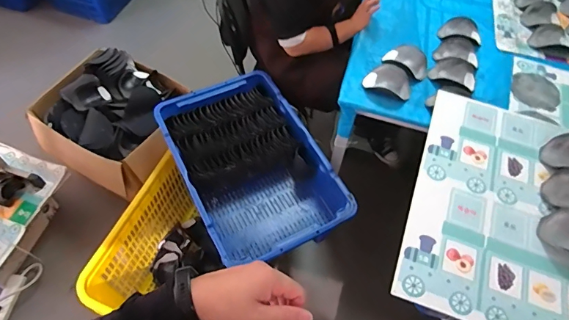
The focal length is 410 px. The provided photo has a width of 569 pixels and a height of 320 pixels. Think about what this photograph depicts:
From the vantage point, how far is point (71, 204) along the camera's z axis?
1788 millimetres

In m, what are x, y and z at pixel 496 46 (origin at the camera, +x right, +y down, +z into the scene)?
(0.706, -0.378, 1.379)

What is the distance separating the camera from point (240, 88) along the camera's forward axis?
152.6 centimetres

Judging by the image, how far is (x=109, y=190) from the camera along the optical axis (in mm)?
1742

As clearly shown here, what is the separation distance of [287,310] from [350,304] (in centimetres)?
131.5

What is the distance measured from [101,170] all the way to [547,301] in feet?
5.145

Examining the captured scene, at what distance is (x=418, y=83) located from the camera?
4.177 feet

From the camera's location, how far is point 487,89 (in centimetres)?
129.0

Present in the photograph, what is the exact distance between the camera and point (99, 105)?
5.108ft

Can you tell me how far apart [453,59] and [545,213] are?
63.1cm

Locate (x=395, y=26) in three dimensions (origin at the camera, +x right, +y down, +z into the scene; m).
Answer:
(0.382, -0.457, 1.420)

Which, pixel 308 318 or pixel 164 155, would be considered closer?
pixel 308 318

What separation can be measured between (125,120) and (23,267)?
2.319ft

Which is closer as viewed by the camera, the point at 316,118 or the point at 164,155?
the point at 164,155

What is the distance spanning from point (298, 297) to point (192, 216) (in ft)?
4.475

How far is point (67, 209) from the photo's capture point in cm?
178.1

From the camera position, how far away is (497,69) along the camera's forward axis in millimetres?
1323

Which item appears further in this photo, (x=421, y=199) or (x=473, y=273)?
(x=421, y=199)

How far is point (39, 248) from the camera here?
1.733 m

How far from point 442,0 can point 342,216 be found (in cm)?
90.7

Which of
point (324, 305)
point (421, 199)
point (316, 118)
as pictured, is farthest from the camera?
point (316, 118)

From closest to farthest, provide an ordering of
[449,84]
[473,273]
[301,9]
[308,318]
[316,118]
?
[308,318] → [473,273] → [449,84] → [301,9] → [316,118]

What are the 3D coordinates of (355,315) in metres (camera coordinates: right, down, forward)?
(0.284, 0.615, 1.639)
